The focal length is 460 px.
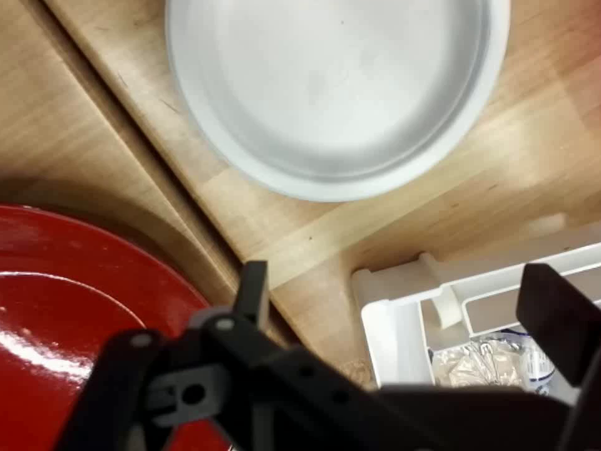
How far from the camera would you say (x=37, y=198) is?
24.1cm

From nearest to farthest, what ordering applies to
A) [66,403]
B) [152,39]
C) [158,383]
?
[158,383] < [152,39] < [66,403]

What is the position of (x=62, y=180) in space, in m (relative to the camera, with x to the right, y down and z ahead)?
(-0.122, -0.023, 0.239)

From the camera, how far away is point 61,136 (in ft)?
0.754

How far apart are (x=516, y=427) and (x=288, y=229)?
19.2 centimetres

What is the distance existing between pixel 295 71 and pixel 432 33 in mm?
70

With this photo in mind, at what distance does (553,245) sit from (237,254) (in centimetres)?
18.7

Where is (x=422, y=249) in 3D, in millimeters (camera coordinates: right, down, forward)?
(76, 15, 283)

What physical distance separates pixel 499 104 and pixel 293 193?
0.407 ft

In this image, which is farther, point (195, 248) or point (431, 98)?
point (195, 248)

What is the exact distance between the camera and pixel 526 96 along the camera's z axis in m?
0.250

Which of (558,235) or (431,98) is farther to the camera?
(558,235)

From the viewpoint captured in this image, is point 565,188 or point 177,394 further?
point 565,188

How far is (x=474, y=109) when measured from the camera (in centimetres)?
22.4

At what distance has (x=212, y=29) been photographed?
0.206m

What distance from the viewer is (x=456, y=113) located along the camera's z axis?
0.743 ft

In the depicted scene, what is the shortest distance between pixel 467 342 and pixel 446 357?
2.2 cm

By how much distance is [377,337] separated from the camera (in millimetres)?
257

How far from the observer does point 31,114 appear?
0.224 meters

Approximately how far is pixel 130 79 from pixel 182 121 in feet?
0.100

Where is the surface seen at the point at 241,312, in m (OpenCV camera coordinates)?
(-0.016, 0.023, 0.122)

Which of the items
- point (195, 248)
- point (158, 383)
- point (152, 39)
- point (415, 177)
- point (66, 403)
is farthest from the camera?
point (66, 403)

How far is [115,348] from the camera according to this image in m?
0.103
